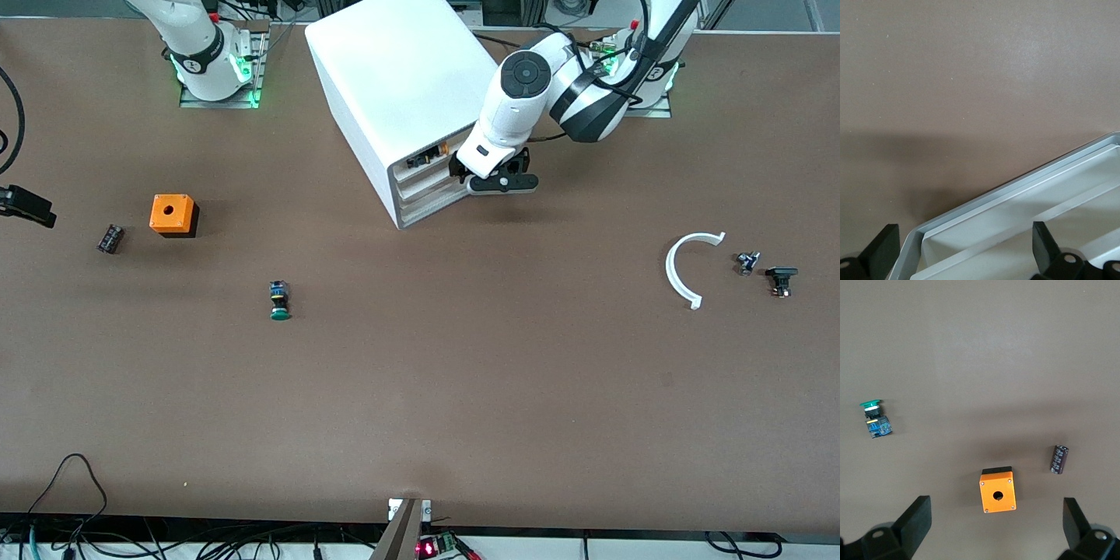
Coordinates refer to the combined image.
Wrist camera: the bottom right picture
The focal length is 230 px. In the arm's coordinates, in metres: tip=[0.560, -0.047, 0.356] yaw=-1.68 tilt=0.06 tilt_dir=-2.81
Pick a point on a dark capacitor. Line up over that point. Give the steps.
Dark capacitor: pixel (1059, 458)
Going straight down, the gripper lands at: (1003, 419)
Error right in the picture ≈ 0.127 m
Error up in the picture ≈ -0.090 m
Picture right, in the arm's axes = (cos(yaw), sin(yaw)) = (cos(-1.68), sin(-1.68)) = (-0.109, -0.994)
Picture up, in the arm's axes = (-sin(yaw), cos(yaw)) = (0.994, -0.109)
Move = error right × picture right + error up × picture up = 0.127 × (-0.109, -0.994) + (-0.090) × (0.994, -0.109) = (-0.103, -0.116) m
New position = tip + move = (0.560, -0.047) + (-0.103, -0.116) = (0.457, -0.163) m
Distance to move = √((-0.103)² + (-0.116)²) = 0.155 m
Lined up to begin with (within 0.02 m)? 0.155 ≥ 0.02, so no
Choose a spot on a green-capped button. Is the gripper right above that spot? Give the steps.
Green-capped button: pixel (874, 418)
Going straight down, the gripper lands at: (1003, 419)
Error right in the picture ≈ -0.276 m
Error up in the picture ≈ 0.012 m
Picture right, in the arm's axes = (cos(yaw), sin(yaw)) = (cos(-1.68), sin(-1.68)) = (-0.109, -0.994)
Picture up, in the arm's axes = (-sin(yaw), cos(yaw)) = (0.994, -0.109)
Move = error right × picture right + error up × picture up = -0.276 × (-0.109, -0.994) + 0.012 × (0.994, -0.109) = (0.042, 0.273) m
New position = tip + move = (0.560, -0.047) + (0.042, 0.273) = (0.602, 0.226) m
Distance to move = √(0.042² + 0.273²) = 0.276 m
Lined up (within 0.02 m)? 0.276 ≥ 0.02, so no
